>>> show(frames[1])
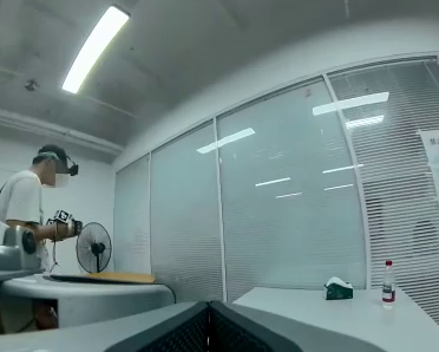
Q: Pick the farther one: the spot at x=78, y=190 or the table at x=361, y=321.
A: the spot at x=78, y=190
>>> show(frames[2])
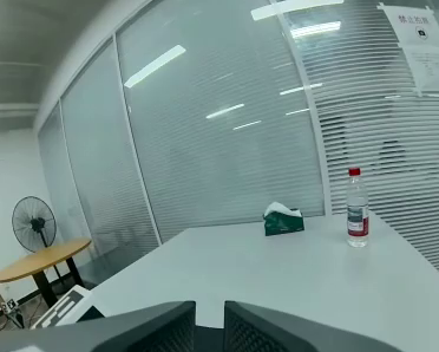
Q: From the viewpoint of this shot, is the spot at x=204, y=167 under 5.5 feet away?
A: yes
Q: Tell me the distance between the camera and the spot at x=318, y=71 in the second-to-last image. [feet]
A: about 4.4 feet
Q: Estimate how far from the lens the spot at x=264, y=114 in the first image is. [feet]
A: about 5.0 feet
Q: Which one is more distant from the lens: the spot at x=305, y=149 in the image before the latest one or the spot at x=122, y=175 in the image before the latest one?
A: the spot at x=122, y=175 in the image before the latest one
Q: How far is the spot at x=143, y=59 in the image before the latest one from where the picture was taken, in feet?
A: about 7.5 feet
